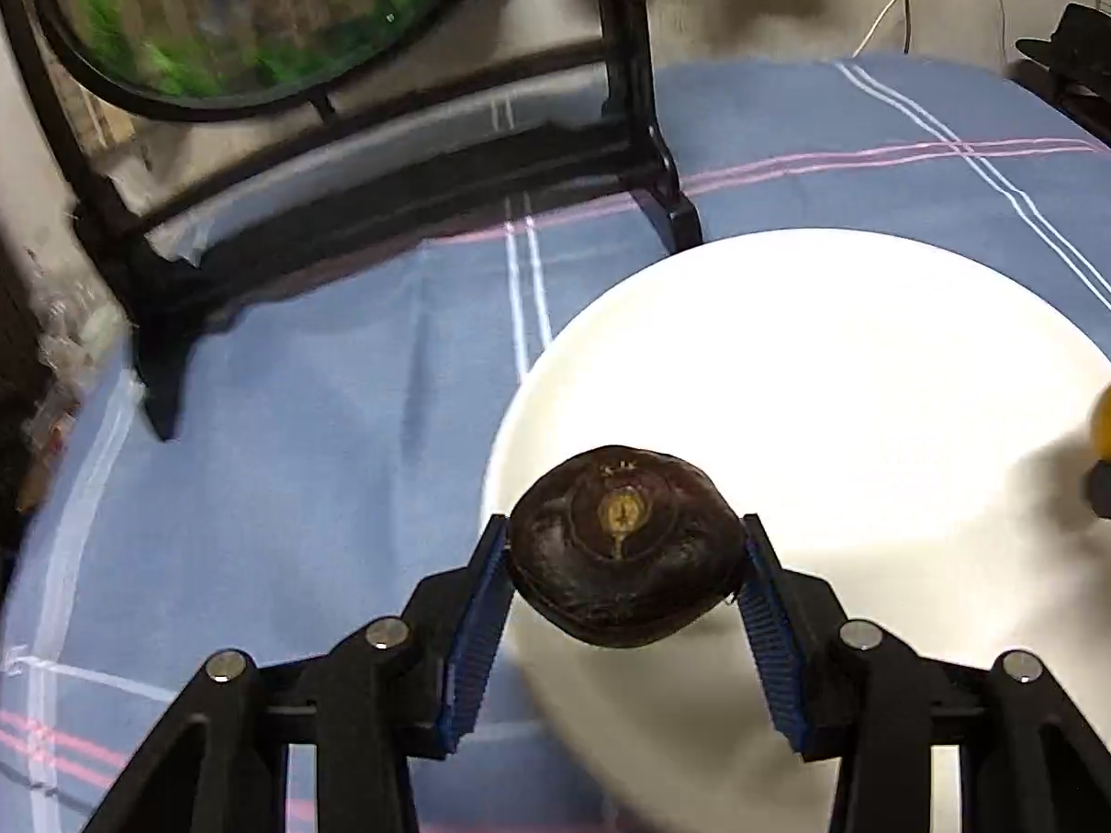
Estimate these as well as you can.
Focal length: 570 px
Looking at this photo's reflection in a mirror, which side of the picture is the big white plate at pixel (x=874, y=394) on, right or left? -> left
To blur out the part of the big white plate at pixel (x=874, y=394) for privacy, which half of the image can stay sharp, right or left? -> left
